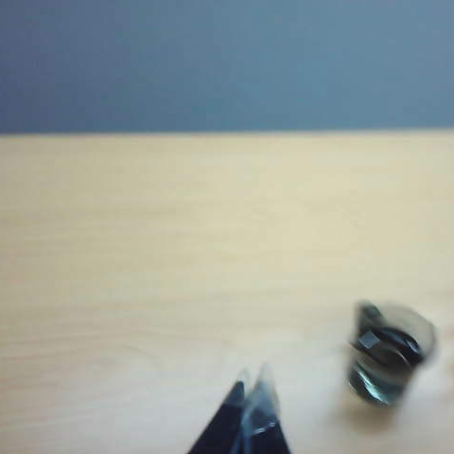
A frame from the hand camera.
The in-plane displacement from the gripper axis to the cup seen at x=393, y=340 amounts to 8 centimeters right and 15 centimeters down.
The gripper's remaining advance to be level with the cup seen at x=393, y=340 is 17 centimeters.
